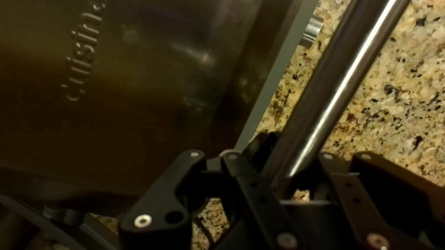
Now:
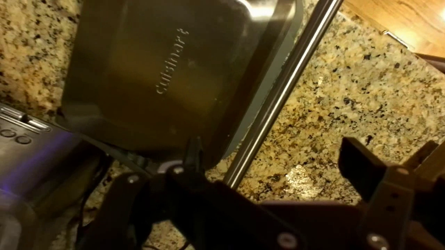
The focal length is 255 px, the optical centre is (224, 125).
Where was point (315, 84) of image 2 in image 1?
hidden
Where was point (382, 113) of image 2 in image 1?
[438, 104]
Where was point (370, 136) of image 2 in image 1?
[419, 138]
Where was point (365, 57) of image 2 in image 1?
[417, 22]
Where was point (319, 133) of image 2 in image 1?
[349, 138]
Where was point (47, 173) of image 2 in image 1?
out of view
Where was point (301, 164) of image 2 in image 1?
hidden
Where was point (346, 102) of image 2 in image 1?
[388, 92]
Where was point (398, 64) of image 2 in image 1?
out of view
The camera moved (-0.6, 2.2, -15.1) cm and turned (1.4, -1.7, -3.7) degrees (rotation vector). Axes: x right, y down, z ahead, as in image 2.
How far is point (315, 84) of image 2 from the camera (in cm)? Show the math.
Match in image 1: hidden, so can't triangulate
Estimated depth ≈ 45.6 cm
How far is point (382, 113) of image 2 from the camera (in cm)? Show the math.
Match in image 1: (438, 104)
Lens distortion: small
With the camera's turn undone = (438, 104) rotated by (-1.4, 1.7, 3.7) degrees = (452, 124)
Disparity in x = 452 - 382 = 70 px
Pixels from centre = 452 - 224 = 228 px
Depth = (focal length * move right - pixels from centre * move ahead) / disparity = (255 * (-0.6) - 228 * (-15.1)) / 70 = (-153 - (-3442.8)) / 70 = 3289.8 / 70 = 47.0 cm
